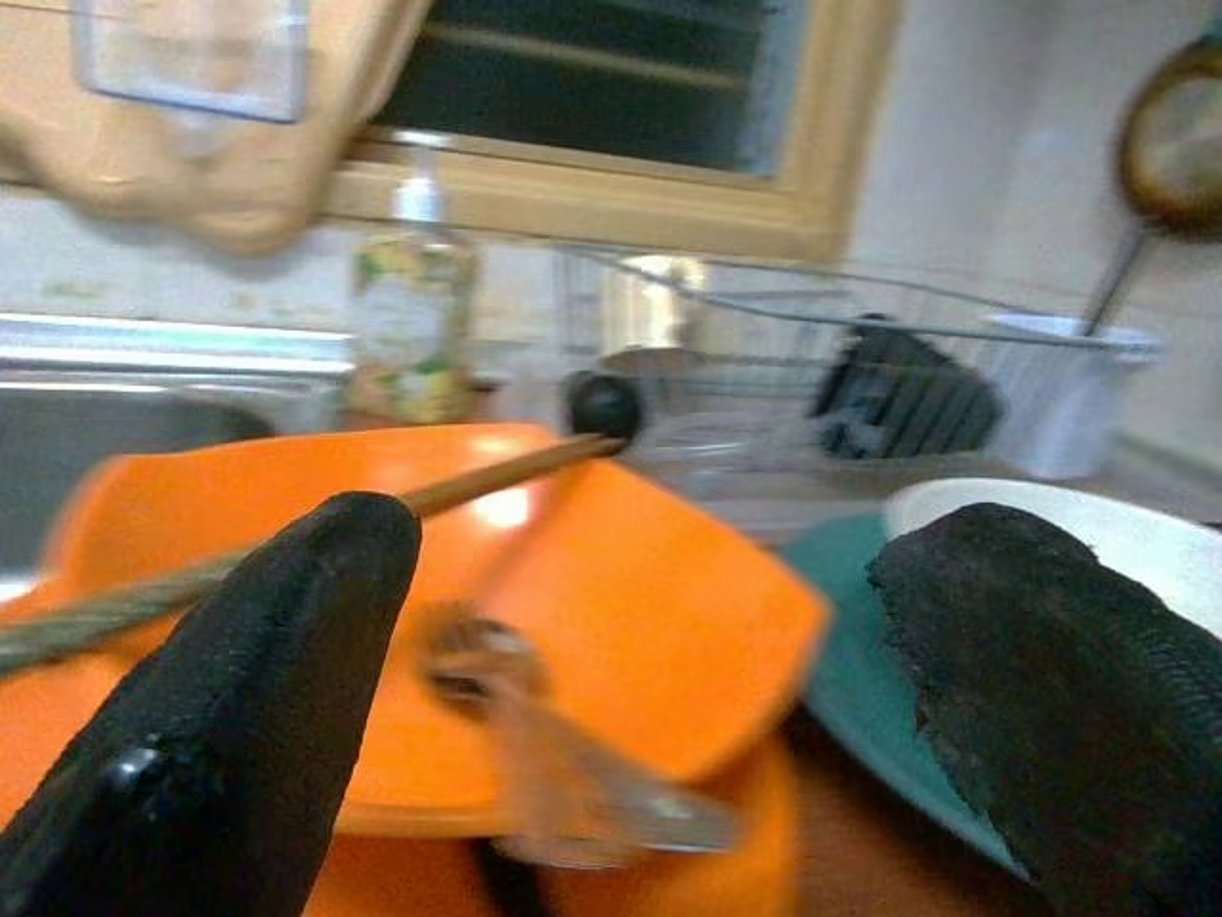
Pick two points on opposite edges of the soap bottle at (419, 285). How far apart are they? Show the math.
Physical span ≈ 7.5 cm
Edges: (355, 283), (471, 287)
Span in pixels = √((471 − 355)² + (287 − 283)²) = 116 px
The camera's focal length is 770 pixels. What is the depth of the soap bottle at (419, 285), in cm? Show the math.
Depth = focal length × physical span ÷ span in pixels = 770 × 7.5 ÷ 116 = 49.8 cm
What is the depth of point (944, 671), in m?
0.086
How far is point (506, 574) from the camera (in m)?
0.293
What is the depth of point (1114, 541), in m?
0.310
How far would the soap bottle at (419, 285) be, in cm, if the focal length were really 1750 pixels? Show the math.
Depth = focal length × physical span ÷ span in pixels = 1750 × 7.5 ÷ 116 = 113.1 cm
